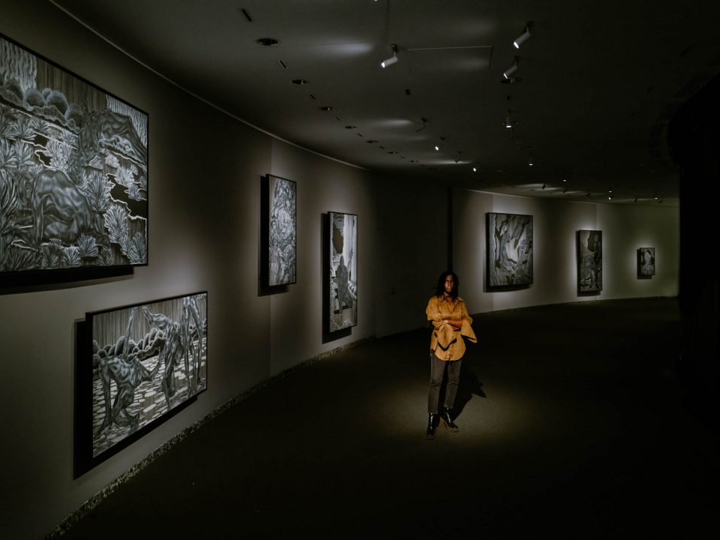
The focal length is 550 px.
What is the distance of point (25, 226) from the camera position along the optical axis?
3.52 m

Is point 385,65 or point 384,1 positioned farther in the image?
point 385,65

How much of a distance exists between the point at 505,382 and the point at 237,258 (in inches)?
188

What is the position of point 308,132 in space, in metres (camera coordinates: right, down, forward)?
(-0.81, -2.16, 8.65)

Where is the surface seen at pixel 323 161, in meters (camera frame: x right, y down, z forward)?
(-0.72, -2.13, 10.84)

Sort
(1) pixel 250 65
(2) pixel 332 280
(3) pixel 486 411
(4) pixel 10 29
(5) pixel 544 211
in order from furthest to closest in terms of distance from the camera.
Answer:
(5) pixel 544 211, (2) pixel 332 280, (3) pixel 486 411, (1) pixel 250 65, (4) pixel 10 29

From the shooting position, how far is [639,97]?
7.01 m

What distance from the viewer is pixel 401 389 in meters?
8.54

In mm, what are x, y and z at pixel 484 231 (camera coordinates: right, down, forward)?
(4173, -1298, 18640)

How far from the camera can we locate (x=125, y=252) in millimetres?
4772

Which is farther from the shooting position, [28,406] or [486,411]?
[486,411]

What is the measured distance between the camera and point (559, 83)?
6.34 m

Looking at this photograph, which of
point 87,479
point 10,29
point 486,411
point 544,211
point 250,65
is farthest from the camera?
point 544,211

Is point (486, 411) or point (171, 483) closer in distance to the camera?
point (171, 483)

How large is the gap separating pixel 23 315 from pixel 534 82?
554 centimetres

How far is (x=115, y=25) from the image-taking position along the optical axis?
444cm

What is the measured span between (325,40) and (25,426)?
383 cm

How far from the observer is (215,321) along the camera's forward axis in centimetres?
694

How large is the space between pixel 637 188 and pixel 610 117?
417 inches

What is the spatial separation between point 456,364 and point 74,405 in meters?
4.04

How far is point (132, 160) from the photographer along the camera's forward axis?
4882 mm

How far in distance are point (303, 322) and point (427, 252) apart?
6.88 metres

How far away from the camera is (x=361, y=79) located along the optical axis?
6.00m
